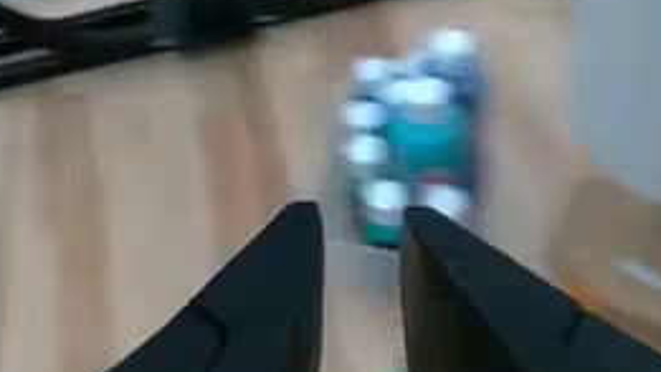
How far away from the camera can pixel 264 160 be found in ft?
2.42

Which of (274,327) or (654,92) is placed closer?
(274,327)

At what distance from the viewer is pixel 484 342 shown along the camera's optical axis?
0.237 feet

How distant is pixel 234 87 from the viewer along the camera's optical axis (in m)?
0.80

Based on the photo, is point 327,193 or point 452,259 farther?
point 327,193

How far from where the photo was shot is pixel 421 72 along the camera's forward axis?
0.57 metres

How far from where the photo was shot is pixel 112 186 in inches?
28.91

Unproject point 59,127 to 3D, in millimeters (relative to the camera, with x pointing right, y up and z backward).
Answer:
(-263, 57, -786)

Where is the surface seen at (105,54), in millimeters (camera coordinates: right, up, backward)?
(-233, 136, -832)

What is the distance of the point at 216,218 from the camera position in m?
0.70

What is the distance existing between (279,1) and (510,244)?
360 millimetres

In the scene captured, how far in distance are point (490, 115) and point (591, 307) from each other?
21.3cm

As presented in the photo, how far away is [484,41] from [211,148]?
0.28m

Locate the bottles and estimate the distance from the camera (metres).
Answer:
(401, 145), 0.566 metres

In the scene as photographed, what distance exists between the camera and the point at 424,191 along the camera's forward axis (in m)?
0.58

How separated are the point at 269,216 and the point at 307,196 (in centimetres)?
3.7

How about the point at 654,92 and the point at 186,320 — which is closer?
the point at 186,320

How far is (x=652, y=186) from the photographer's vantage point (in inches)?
18.40
